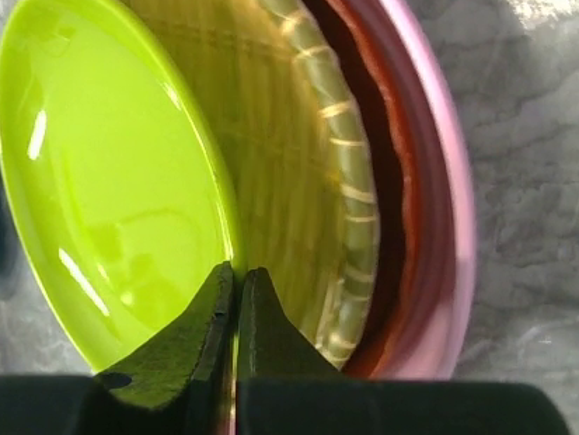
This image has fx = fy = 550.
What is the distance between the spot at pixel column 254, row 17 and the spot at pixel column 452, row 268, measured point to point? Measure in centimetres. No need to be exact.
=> 8
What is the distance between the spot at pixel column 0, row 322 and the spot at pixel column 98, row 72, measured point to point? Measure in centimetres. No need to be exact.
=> 34
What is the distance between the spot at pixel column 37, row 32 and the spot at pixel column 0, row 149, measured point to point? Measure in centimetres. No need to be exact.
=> 6
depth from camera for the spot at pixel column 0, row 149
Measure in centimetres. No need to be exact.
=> 22
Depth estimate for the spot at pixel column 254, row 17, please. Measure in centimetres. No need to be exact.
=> 14
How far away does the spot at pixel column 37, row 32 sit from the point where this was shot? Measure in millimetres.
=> 183
